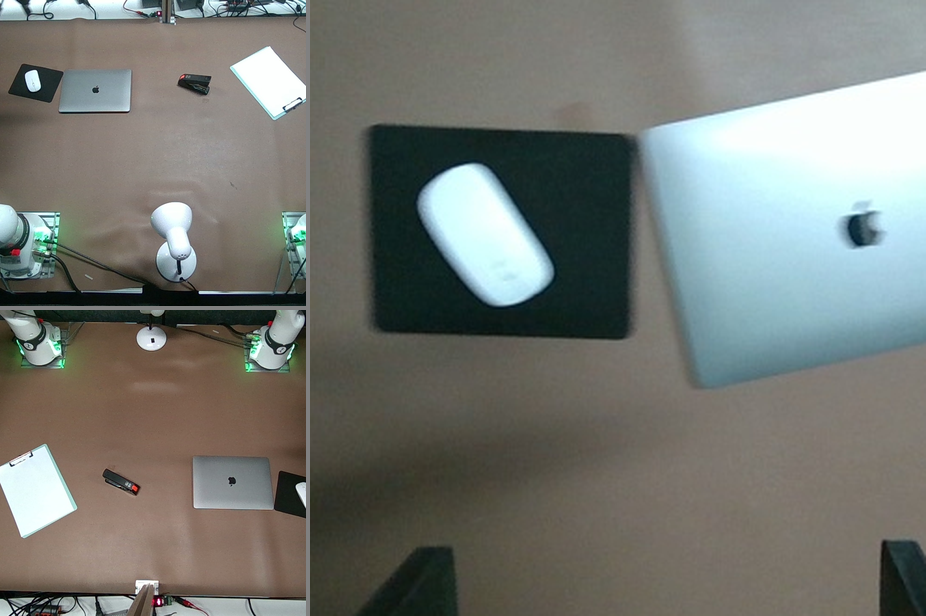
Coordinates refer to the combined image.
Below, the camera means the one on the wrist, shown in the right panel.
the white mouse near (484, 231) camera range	55.5 cm
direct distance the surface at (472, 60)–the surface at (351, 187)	13.4 cm
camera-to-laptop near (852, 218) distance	54.4 cm
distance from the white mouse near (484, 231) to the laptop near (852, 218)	28.2 cm
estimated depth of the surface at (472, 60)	55.4 cm
